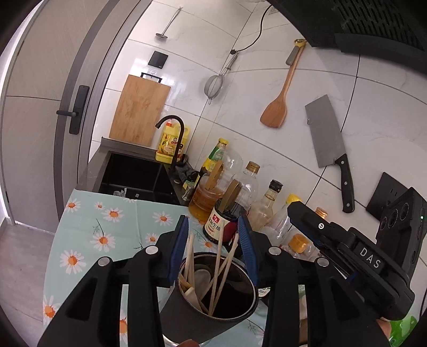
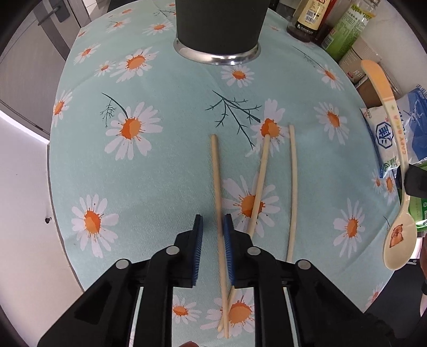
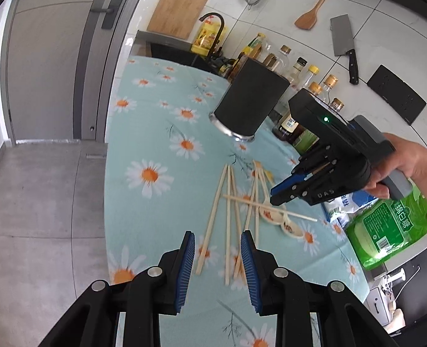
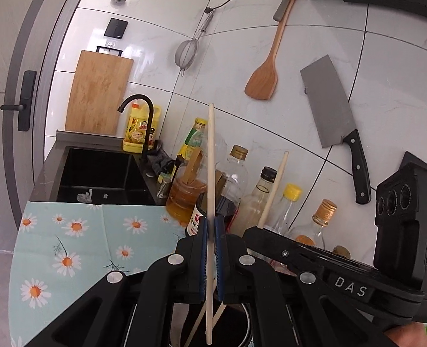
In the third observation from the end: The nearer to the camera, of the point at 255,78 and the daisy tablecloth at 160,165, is the daisy tablecloth at 160,165.
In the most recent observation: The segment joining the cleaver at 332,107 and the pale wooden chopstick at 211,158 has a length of 303 mm.
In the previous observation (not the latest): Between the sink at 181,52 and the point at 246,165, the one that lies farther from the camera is the sink at 181,52.
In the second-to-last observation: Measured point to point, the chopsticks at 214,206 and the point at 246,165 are 133 mm apart.
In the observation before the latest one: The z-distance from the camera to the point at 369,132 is 152 mm.
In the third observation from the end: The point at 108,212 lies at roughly 126 mm from the camera.
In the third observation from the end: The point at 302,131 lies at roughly 152 mm from the camera.
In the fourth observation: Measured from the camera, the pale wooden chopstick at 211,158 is 134 mm away.
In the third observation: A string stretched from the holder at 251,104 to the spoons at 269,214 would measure 214 mm.
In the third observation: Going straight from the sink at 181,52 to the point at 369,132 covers 1089 mm.
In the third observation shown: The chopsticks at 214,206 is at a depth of 249 mm.
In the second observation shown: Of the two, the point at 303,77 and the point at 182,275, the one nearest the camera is the point at 182,275.
